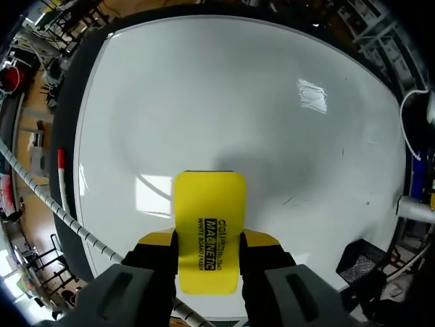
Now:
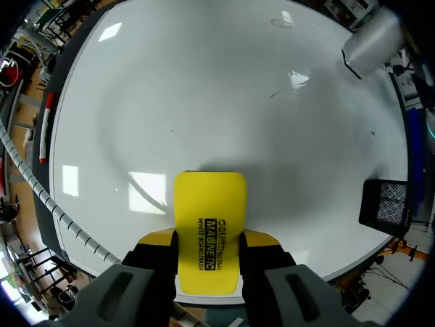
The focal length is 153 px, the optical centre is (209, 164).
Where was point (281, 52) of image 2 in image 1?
[305, 146]
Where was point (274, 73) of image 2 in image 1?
[292, 178]
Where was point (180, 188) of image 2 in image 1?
moved
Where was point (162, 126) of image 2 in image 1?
hidden
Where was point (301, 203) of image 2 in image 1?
hidden
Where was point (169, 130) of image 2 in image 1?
hidden
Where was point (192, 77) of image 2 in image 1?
hidden
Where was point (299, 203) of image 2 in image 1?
hidden
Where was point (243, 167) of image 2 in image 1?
hidden
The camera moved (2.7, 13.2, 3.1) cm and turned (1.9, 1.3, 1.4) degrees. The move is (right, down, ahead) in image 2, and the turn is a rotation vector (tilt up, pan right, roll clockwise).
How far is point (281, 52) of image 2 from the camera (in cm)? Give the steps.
Same point in image 1: (305, 146)
Lens distortion: too large to triangulate
Depth by eye ≈ 15.0 cm
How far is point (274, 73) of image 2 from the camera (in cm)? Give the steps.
Same point in image 1: (292, 178)
Lens distortion: too large to triangulate
Depth by eye ≈ 15.0 cm
